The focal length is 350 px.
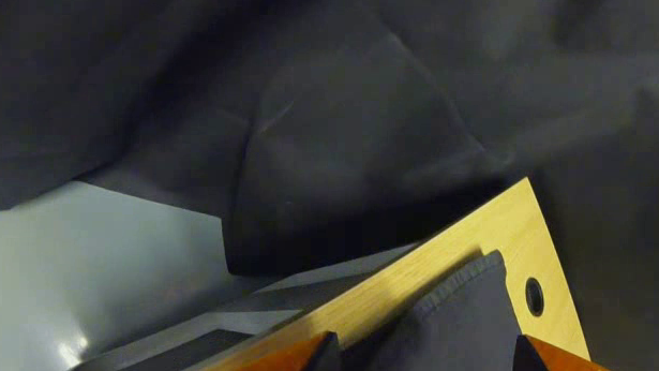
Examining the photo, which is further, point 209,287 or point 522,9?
point 209,287

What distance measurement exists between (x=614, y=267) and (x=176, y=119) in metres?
0.83

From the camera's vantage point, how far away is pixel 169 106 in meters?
0.56

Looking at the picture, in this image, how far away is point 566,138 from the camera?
0.44 meters

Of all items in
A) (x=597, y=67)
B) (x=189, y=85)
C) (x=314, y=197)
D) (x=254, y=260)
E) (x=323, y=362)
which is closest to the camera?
(x=323, y=362)

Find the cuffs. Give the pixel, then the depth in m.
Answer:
[479, 272], 0.282 m

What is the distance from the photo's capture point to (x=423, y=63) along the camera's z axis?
1.614ft

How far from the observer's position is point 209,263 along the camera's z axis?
847mm

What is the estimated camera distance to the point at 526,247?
419 mm

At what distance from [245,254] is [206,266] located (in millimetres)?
115

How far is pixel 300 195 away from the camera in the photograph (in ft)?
2.28

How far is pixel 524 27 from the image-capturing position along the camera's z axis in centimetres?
39.1

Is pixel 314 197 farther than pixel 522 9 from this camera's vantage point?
Yes

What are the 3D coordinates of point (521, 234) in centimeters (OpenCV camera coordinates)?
(26.9, 7.9, 42.5)

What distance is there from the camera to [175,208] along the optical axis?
0.84 m

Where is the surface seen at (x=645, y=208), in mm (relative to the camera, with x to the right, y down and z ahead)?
(456, 33, 343)

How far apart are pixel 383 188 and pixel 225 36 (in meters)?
0.41

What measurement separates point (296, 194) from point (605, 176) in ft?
1.87
